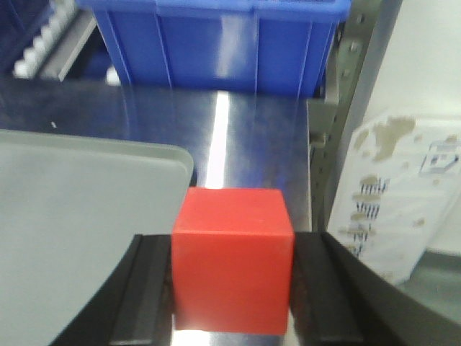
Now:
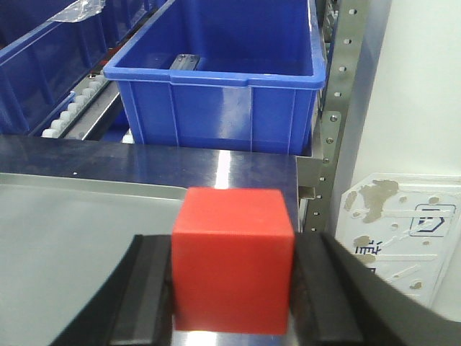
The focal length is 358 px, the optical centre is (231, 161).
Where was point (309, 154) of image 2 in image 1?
[322, 95]
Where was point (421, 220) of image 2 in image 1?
[433, 159]
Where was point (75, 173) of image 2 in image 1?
[53, 123]
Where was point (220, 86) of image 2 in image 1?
[219, 16]
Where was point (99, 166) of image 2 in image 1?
[80, 115]
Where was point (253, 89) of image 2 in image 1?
[259, 21]
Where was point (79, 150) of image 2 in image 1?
[57, 94]
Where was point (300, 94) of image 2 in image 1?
[317, 29]
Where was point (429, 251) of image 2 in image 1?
[438, 189]
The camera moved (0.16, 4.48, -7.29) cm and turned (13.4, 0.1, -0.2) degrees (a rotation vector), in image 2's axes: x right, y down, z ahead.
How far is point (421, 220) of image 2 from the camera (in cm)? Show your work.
Same point in image 1: (433, 159)
Lens distortion: small
Without the rotation = (433, 159) rotated by (-13.4, -0.1, 0.2) degrees = (437, 245)
Shift in y = 245 - 220 = 25 px
Pixels from centre = 245 - 161 = 84 px
Depth = (focal length * move down - pixels from centre * move ahead) / shift = (358 * 4.48 - 84 * (-7.29)) / 25 = (1603.84 - (-612.36)) / 25 = 2216.2 / 25 = 88.6 cm
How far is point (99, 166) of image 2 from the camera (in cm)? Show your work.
Same point in image 1: (80, 115)
Lens distortion: small
Without the rotation = (80, 115) rotated by (-13.4, -0.1, 0.2) degrees = (80, 199)
Shift in y = 199 - 166 = 33 px
Pixels from centre = 199 - 161 = 38 px
Depth = (focal length * move down - pixels from centre * move ahead) / shift = (358 * 4.48 - 38 * (-7.29)) / 33 = (1603.84 - (-277.02)) / 33 = 1880.86 / 33 = 57.0 cm
